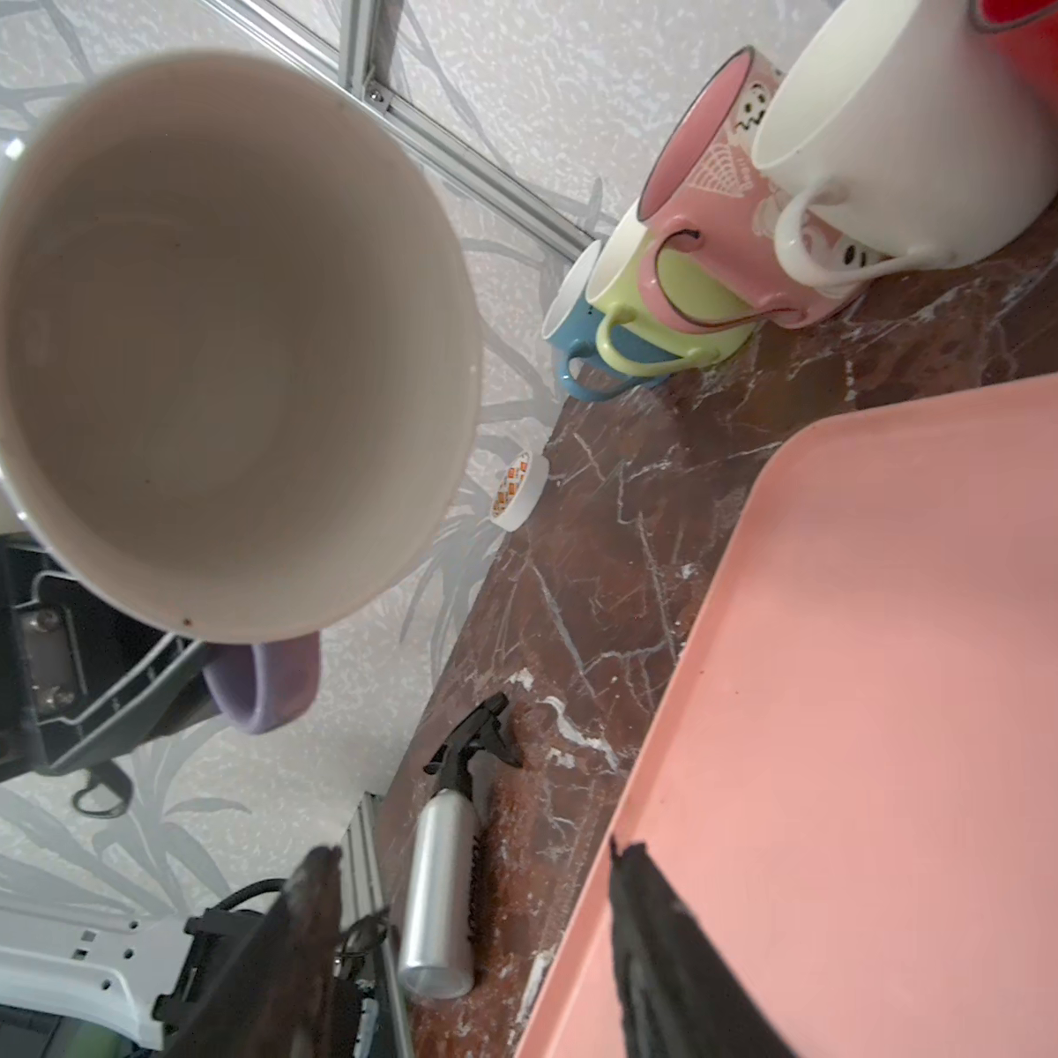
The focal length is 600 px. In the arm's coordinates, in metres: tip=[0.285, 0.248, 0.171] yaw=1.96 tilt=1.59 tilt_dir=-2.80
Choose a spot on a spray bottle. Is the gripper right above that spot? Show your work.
Spray bottle: pixel (433, 972)
Going straight down, the gripper lands: below the image
Offset right in the image: about -0.254 m
Offset up in the image: about 0.163 m
Image right, in the arm's axes = (cos(yaw), sin(yaw)) = (cos(1.96), sin(1.96)) = (-0.379, 0.925)
Image up, in the arm's axes = (-sin(yaw), cos(yaw)) = (-0.925, -0.379)
Move = offset right * image right + offset up * image up = -0.254 * (-0.379, 0.925) + 0.163 * (-0.925, -0.379) = (-0.055, -0.297) m
Target = tip + move = (0.285, 0.248) + (-0.055, -0.297) = (0.230, -0.049) m
Length of the move = sqrt((-0.055)^2 + (-0.297)^2) = 0.302 m
Lined up (within 0.02 m)? 0.302 >= 0.02, so no
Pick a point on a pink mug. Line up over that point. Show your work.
Pink mug: pixel (710, 207)
Going straight down, the gripper lands: below the image
Offset right in the image: about 0.156 m
Offset up in the image: about 0.275 m
Image right, in the arm's axes = (cos(yaw), sin(yaw)) = (cos(1.96), sin(1.96)) = (-0.379, 0.925)
Image up, in the arm's axes = (-sin(yaw), cos(yaw)) = (-0.925, -0.379)
Move = offset right * image right + offset up * image up = 0.156 * (-0.379, 0.925) + 0.275 * (-0.925, -0.379) = (-0.313, 0.040) m
Target = tip + move = (0.285, 0.248) + (-0.313, 0.040) = (-0.028, 0.288) m
Length of the move = sqrt((-0.313)^2 + 0.040^2) = 0.316 m
Lined up to begin with (within 0.02 m)? 0.316 >= 0.02, so no
